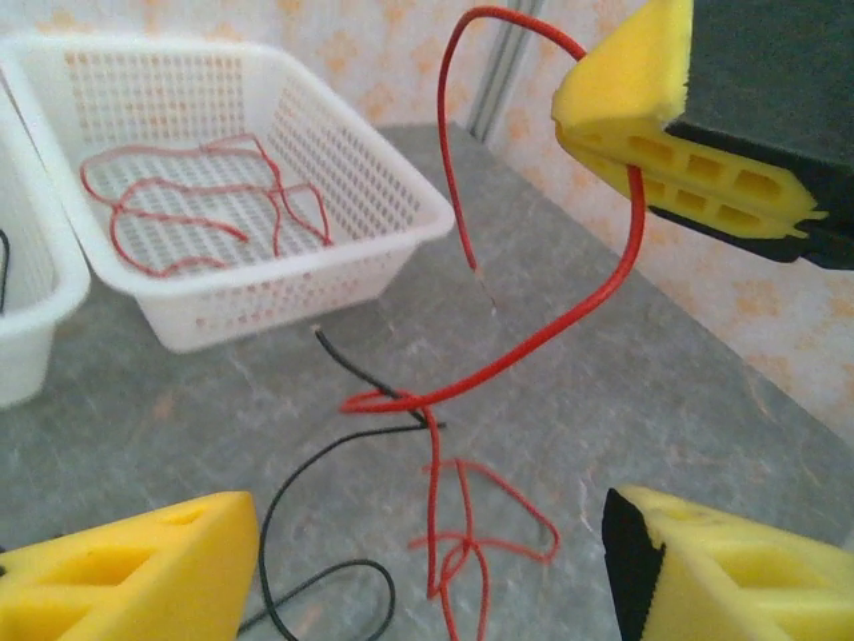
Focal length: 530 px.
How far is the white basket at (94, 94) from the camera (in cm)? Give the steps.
Actual span: about 34.3 cm
Opposite edges: (83, 36), (338, 308)
Span in pixels = sqrt((338 - 83)^2 + (308 - 36)^2) = 373 px
Distance from the camera = focal length * actual span / span in pixels = 530 * 34.3 / 373 = 48.7 cm
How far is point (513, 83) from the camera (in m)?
0.80
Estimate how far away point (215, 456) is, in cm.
34.1
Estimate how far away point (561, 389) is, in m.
0.47
